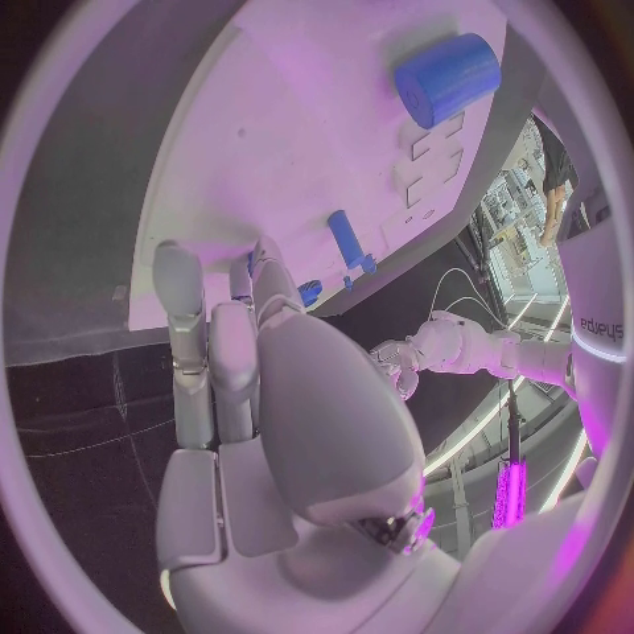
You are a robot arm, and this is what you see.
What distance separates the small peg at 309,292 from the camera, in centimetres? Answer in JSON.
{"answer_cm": 27.6}

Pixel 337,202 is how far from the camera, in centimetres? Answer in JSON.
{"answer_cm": 14.2}

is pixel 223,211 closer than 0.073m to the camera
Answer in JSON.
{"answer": false}

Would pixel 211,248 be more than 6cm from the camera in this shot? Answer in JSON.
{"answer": true}

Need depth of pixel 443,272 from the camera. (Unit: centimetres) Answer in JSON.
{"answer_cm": 63.8}

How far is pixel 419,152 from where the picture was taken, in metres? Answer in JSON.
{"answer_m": 0.101}

